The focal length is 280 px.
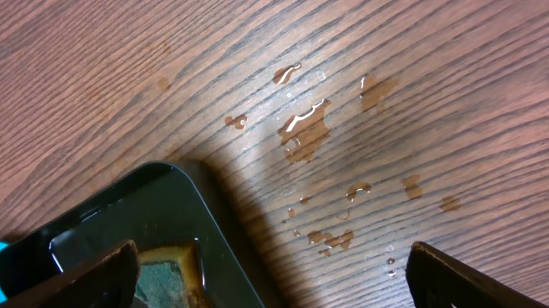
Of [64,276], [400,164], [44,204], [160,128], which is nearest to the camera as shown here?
[64,276]

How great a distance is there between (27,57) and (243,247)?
0.738 ft

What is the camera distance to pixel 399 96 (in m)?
0.175

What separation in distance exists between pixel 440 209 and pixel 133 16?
248 millimetres

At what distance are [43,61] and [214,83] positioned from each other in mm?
143

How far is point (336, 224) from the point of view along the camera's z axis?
19.7 cm

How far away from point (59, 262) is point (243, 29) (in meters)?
0.250

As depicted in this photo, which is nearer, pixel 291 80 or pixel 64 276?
pixel 64 276

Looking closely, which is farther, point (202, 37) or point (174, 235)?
point (174, 235)

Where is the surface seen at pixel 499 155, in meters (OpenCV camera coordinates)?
(0.137, 0.001, 0.171)

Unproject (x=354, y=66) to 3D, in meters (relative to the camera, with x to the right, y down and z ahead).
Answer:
(0.051, -0.055, 0.177)

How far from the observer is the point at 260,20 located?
0.597 feet

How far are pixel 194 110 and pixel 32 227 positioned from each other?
19.1cm

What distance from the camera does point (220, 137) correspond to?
0.201m

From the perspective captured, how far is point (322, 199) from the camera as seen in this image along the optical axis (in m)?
0.195

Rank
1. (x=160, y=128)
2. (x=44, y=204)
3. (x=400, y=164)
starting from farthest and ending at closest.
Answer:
1. (x=44, y=204)
2. (x=160, y=128)
3. (x=400, y=164)

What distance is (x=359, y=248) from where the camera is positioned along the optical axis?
0.197 meters

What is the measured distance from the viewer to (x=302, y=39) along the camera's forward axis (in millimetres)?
180

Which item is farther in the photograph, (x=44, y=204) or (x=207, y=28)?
(x=44, y=204)

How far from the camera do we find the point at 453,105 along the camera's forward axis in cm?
17.1

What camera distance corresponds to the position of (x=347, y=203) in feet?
0.632

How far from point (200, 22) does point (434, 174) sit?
7.26 inches

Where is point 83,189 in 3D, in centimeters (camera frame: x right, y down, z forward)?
(-15.9, 2.9, 22.9)
